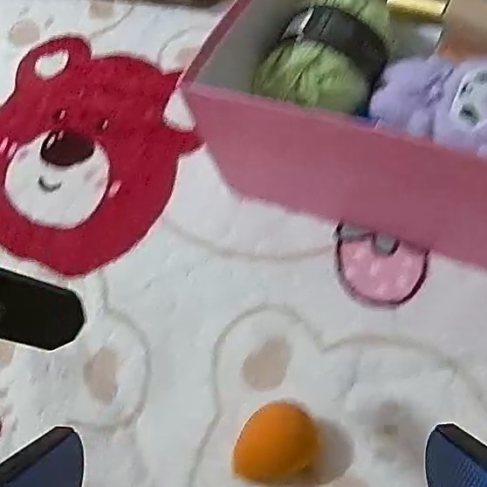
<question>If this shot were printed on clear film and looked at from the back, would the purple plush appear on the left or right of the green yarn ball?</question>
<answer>left</answer>
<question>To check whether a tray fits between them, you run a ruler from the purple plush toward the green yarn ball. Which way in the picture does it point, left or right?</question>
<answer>left</answer>
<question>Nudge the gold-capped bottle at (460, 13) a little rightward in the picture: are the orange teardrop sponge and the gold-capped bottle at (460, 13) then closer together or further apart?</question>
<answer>further apart</answer>
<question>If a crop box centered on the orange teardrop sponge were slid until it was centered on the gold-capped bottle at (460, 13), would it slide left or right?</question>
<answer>right</answer>
